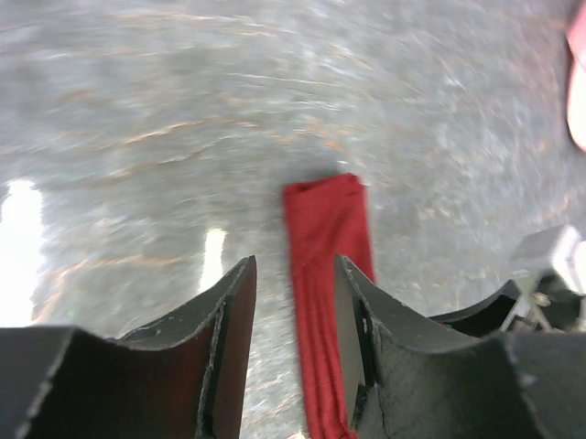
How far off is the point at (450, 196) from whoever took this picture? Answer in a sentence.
The point at (450, 196) sits about 42.0 cm away.
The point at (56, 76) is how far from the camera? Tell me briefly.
Looks like 22.9 cm.
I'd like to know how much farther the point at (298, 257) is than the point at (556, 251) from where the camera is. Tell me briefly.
By about 15.9 cm.
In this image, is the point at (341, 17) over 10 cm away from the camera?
yes
